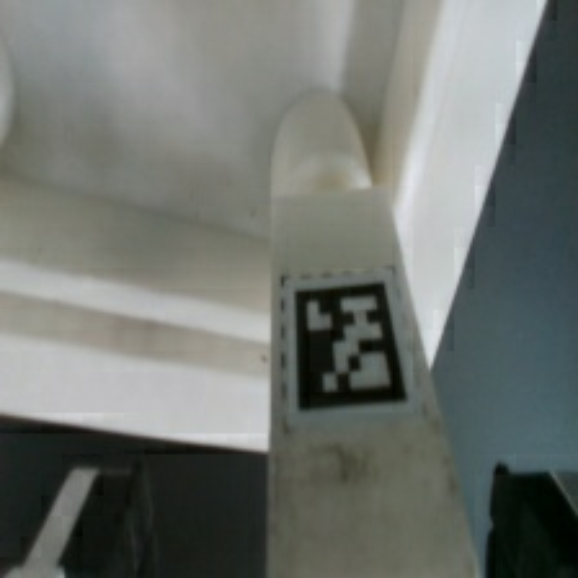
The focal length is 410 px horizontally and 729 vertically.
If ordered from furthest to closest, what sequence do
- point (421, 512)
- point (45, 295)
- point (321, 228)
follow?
point (45, 295) → point (321, 228) → point (421, 512)

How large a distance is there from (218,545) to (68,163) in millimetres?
130

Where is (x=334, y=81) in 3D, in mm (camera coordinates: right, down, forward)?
(14, -38, 136)

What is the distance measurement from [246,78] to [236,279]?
0.038 metres

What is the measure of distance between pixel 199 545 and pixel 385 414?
0.165m

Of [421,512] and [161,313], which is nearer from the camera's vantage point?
[421,512]

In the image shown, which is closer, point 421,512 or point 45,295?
point 421,512

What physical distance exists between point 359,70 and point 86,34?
0.086 meters

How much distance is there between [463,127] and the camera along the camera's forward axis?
0.117 metres

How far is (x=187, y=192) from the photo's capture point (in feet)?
0.474

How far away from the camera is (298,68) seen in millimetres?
133

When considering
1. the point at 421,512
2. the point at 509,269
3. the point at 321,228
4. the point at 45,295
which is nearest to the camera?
the point at 421,512

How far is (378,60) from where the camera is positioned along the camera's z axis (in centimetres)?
13.4

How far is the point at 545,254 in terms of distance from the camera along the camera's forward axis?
0.171 m

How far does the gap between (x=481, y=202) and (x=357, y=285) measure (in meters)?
0.057

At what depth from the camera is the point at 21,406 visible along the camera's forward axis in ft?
0.450

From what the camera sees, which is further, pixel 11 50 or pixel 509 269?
pixel 509 269

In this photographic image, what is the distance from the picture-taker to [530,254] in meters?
0.170

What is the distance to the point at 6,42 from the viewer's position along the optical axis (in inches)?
4.89

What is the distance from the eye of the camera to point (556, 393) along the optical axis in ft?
0.651

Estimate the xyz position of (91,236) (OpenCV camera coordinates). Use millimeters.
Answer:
(-66, -9, 134)

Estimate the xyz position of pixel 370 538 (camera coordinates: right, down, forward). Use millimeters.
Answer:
(12, 22, 63)

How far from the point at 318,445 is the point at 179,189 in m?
0.091
